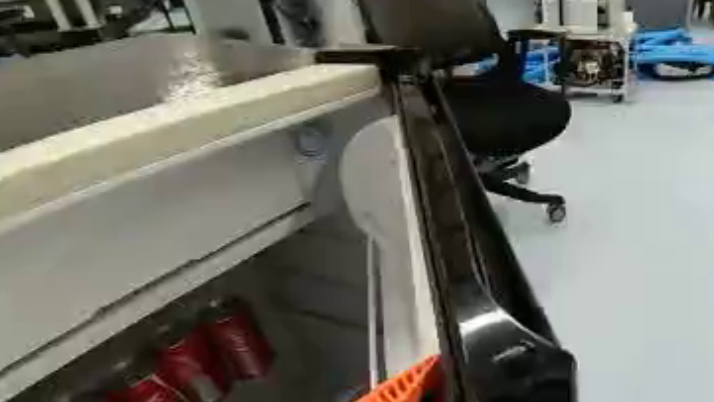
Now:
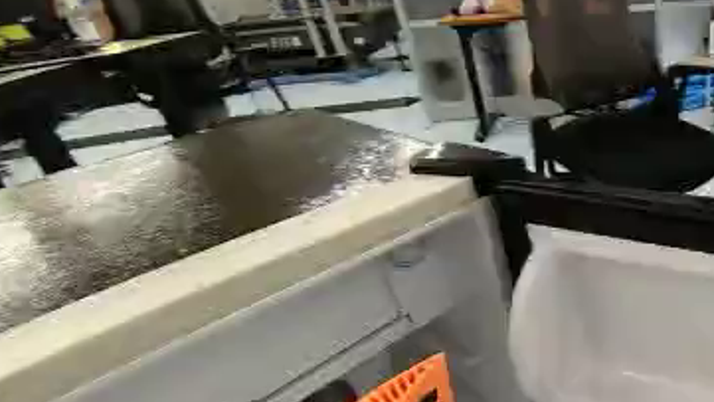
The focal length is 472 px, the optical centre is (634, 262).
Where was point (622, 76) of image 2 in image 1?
[462, 39]
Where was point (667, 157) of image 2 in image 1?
[518, 112]
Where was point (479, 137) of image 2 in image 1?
hidden
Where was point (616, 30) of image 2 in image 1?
out of view
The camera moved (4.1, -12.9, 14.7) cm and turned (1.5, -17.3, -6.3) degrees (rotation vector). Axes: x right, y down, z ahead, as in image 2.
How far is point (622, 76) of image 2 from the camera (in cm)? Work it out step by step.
Same point in image 1: (462, 39)
Lens distortion: small
With the camera's turn undone = (462, 39) rotated by (-1.5, 17.3, 6.3) degrees = (635, 56)
Disparity in y = 56 - 76 = -20 px
Pixels from centre = 56 - 262 = -206 px
Depth = (focal length * move down - pixels from centre * move ahead) / disparity = (472 * (-12.9) - (-206) * 14.7) / (-20) = (-6088.8 - (-3028.2)) / (-20) = -3060.6 / (-20) = 153.0 cm
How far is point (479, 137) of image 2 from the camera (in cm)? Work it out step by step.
Same point in image 1: hidden, so can't triangulate
Estimated depth ≈ 294.1 cm
